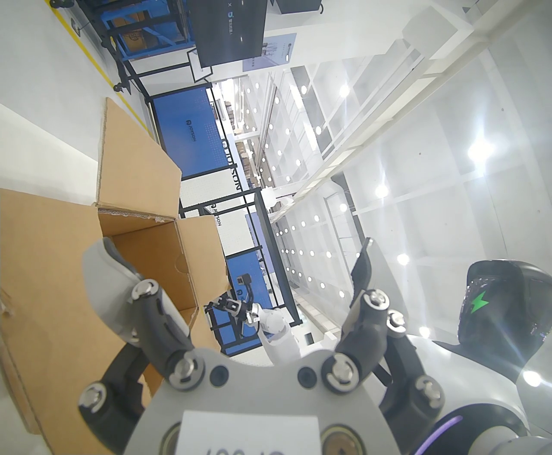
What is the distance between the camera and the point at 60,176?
0.366 metres

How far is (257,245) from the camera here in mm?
3265

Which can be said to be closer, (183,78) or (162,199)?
(162,199)

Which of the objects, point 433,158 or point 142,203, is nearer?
point 142,203

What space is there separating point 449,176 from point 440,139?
743 mm

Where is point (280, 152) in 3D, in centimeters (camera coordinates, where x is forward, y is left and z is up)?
(597.6, -50.0, 229.6)

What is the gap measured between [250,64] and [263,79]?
199.0 centimetres

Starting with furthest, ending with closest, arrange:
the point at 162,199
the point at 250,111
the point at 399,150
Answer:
the point at 250,111 > the point at 399,150 > the point at 162,199

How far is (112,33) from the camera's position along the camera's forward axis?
194.4 centimetres

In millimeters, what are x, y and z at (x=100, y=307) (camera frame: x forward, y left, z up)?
(79, 65, -30)

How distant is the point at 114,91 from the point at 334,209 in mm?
5598

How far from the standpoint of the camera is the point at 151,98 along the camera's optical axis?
10.750 ft

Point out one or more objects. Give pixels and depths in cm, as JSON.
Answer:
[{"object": "box", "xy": [142, 242], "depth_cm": 49.0}]

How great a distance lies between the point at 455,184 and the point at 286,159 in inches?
155.67

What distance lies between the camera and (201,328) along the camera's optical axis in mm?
462

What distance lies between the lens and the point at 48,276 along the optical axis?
12.8 centimetres

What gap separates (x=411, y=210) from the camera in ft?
13.927

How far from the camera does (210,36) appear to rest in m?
2.188
